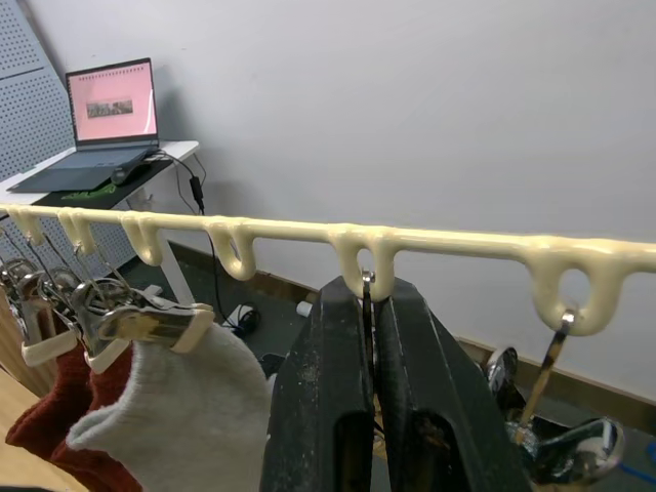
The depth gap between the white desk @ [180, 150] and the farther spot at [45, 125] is 0.296 meters.
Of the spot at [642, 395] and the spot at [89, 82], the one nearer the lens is the spot at [642, 395].
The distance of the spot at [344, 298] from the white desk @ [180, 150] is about 1.056 meters.
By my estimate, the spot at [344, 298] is 0.082 meters from the camera.
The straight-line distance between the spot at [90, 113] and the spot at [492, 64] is 1.069 meters.
